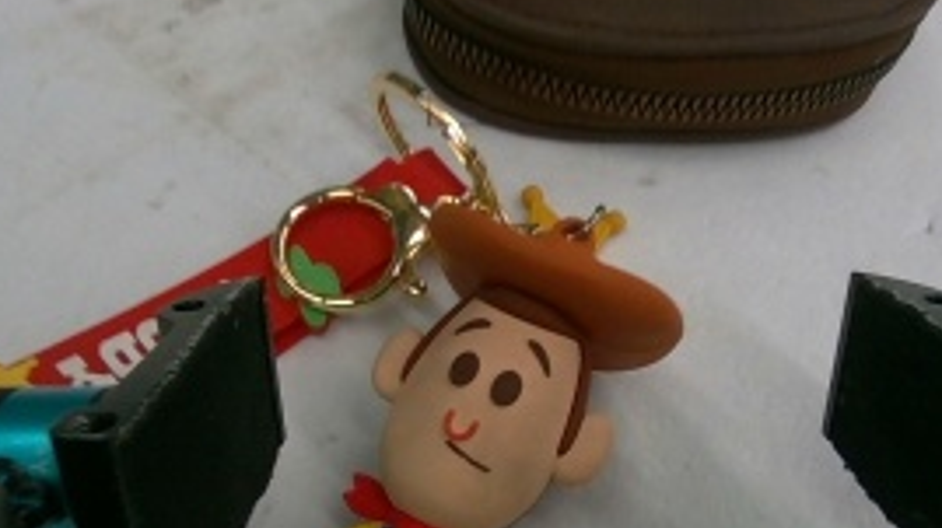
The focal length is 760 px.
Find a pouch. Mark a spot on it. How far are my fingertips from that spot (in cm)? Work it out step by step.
Where the fingertips would meet: pixel (553, 407), depth ≈ 11.2 cm
Pouch: pixel (572, 40), depth ≈ 13.3 cm
Forward = object depth − fingertip depth = 13.3 − 11.2 = 2.1 cm
Right of the fingertips ≈ 0.5 cm
Down from the fingertips ≈ -6.3 cm
Distance = √(forward² + right² + down²) = √(2.1² + 0.5² + (-6.3)²) = 6.7 cm
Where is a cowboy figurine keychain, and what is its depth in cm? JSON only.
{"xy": [492, 435], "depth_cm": 9.8}
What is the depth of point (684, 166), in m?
0.153
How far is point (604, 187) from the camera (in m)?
0.149
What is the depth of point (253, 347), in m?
0.090
